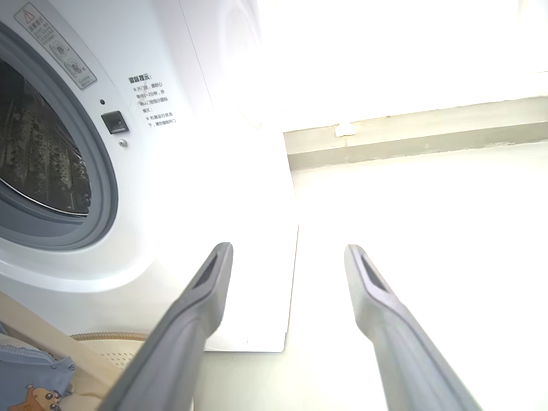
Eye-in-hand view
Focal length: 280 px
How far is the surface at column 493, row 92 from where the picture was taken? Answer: 1.025 m.
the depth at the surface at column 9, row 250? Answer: 0.454 m.
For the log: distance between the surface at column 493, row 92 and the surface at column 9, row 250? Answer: 1.481 m.
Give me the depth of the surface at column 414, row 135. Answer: 0.972 m.
